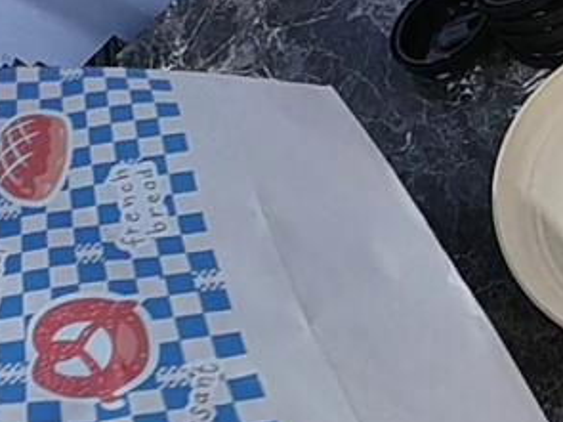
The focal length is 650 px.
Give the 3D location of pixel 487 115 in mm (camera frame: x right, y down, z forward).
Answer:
(136, -65, 418)

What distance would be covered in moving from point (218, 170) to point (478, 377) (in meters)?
0.151

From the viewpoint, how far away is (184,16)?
0.764 m

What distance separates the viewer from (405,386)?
23.5cm

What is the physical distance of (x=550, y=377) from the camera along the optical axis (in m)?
0.312

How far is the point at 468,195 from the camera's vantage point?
398 millimetres

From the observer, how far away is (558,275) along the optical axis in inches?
12.74

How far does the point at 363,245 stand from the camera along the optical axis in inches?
11.62

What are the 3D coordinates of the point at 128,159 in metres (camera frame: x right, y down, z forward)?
(-0.071, -0.025, 0.301)

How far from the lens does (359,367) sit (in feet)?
0.780

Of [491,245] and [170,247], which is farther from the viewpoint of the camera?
[491,245]

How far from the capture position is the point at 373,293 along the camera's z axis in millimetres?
272

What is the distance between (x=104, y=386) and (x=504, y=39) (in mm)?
322

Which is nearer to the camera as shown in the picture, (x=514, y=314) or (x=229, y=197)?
(x=229, y=197)

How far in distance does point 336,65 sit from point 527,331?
0.290 metres

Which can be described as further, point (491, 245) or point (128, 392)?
point (491, 245)

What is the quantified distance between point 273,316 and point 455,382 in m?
0.075

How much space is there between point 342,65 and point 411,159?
131mm

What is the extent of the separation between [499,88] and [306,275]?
0.232 metres

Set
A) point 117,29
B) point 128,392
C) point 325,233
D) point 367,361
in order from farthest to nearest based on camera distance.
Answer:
1. point 117,29
2. point 325,233
3. point 367,361
4. point 128,392

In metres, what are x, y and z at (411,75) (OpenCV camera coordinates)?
(0.097, -0.103, 0.480)

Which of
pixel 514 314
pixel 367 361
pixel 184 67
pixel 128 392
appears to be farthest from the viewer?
pixel 184 67

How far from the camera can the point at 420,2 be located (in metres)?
0.478
